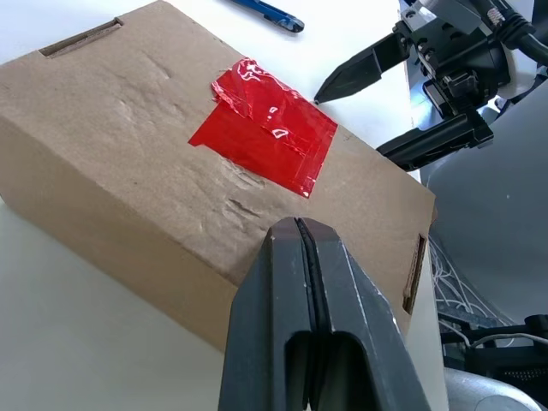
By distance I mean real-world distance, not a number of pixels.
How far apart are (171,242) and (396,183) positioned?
106mm

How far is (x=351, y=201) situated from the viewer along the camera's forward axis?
133 millimetres

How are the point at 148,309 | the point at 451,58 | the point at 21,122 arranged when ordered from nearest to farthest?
the point at 21,122 → the point at 148,309 → the point at 451,58

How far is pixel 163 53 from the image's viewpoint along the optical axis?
0.437 ft

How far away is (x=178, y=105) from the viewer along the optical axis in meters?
0.12

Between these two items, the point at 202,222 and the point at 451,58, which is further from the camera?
the point at 451,58

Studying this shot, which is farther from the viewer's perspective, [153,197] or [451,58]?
[451,58]

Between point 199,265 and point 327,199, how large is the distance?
2.18 inches

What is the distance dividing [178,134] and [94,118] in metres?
0.03

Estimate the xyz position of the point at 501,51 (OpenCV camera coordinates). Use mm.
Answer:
(126, -85, 184)

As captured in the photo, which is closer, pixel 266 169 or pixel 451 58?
pixel 266 169

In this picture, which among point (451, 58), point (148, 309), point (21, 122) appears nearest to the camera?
point (21, 122)

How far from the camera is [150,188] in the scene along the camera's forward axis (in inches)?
3.97

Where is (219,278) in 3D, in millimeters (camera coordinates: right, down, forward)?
(-15, 21, 97)

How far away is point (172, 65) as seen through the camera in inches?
5.19

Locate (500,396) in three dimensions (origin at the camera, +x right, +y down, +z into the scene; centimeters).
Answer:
(23.9, 20.2, 35.1)

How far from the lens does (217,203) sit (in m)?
0.11

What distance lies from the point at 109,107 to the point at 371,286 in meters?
0.10

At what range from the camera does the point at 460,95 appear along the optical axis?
0.20m

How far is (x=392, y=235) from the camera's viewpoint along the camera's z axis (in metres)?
0.13

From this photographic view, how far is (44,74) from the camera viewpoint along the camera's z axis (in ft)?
0.35

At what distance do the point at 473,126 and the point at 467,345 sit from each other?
412 millimetres

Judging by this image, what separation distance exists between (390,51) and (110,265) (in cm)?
23.3
